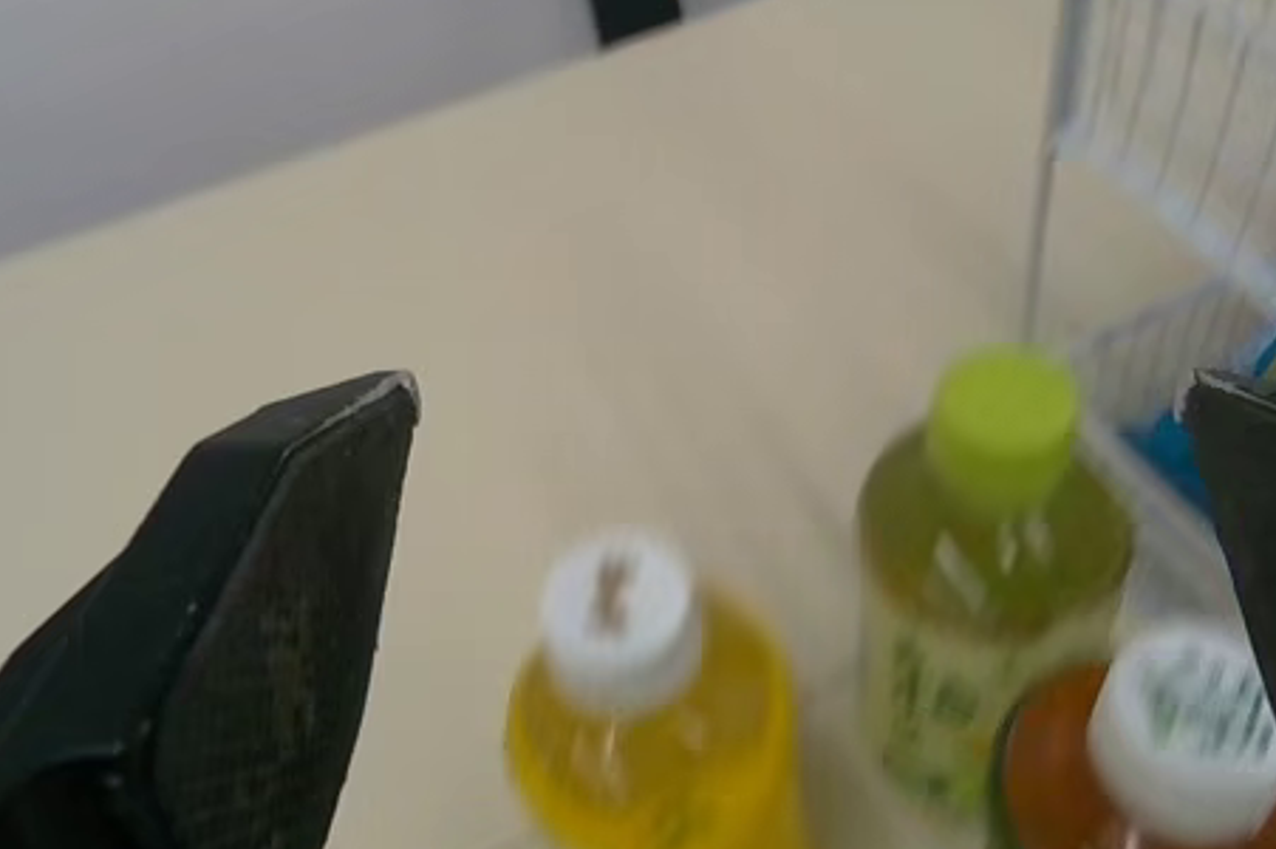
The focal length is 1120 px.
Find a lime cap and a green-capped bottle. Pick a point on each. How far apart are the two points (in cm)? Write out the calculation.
Lime cap: at (1005, 397), depth ~ 22.7 cm
Green-capped bottle: at (994, 539), depth ~ 23.8 cm
Offset across the image ~ 3.1 cm
Depth offset = 23.8 - 22.7 = 1.1 cm
Total distance = sqrt(offset across the image**2 + depth offset**2) = sqrt(3.1**2 + 1.1**2) = 3.3 cm
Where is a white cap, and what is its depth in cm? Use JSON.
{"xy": [1184, 737], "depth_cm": 17.4}
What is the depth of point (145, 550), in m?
0.07
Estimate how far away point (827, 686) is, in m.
0.34
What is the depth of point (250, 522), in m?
0.07
